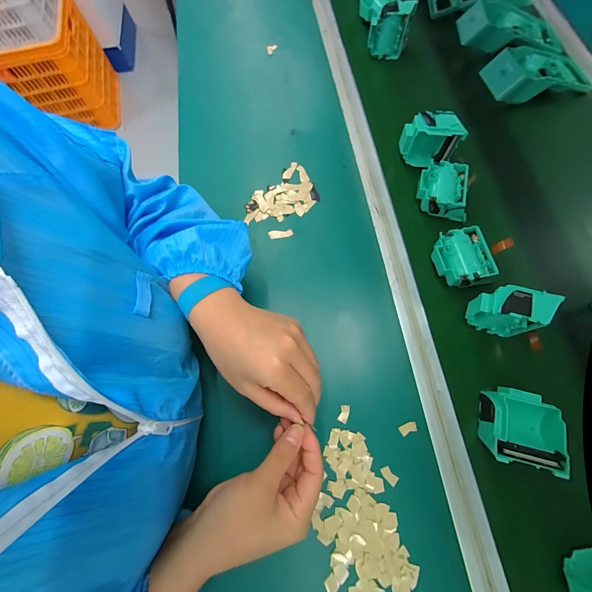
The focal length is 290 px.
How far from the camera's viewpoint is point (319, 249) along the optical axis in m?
0.443

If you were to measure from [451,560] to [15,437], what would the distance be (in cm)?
40.2

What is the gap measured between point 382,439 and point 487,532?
0.136 metres

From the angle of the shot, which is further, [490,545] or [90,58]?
[90,58]

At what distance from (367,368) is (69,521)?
12.17 inches

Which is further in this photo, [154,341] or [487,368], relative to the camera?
[487,368]

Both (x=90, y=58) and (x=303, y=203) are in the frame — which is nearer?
(x=303, y=203)

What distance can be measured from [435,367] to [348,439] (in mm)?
145

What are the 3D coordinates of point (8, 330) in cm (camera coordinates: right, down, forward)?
(-15.3, 1.8, 15.6)

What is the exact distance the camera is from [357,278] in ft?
1.396

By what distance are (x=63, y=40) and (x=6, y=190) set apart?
1580 mm

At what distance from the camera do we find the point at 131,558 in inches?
8.20

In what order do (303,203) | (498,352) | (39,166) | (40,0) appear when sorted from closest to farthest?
1. (39,166)
2. (498,352)
3. (303,203)
4. (40,0)

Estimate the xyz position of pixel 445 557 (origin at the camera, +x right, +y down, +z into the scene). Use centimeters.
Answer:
(15.7, 27.5, 30.8)

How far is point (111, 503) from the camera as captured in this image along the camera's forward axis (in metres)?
0.199

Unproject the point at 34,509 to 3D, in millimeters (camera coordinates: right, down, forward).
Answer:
(-133, 108, 149)

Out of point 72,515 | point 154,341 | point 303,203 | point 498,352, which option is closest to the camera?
point 72,515

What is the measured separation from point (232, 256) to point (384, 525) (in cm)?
33.5

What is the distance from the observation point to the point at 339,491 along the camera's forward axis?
13.08 inches

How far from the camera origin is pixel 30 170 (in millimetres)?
193

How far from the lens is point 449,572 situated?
11.95 inches

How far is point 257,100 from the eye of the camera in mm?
580

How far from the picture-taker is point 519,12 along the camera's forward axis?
22.59 inches
